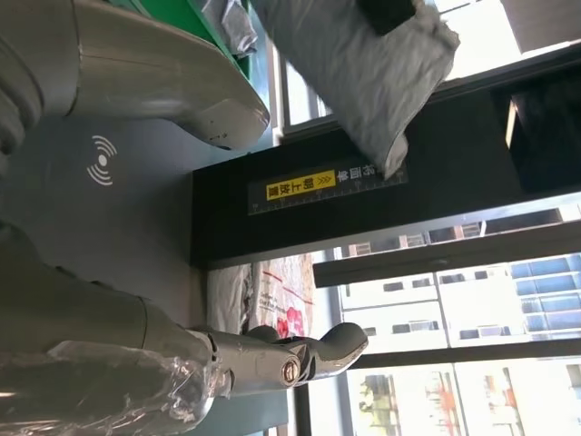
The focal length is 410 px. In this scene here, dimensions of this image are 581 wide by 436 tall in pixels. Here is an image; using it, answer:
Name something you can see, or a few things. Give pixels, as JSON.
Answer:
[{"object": "held parcel", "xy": [353, 64]}, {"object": "post", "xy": [388, 191]}]

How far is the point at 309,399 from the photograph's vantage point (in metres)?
2.321

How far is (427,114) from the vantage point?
48.7cm

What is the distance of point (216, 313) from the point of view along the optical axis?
1.800 ft

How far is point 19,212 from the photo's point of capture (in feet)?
1.024

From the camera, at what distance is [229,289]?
1.804 ft
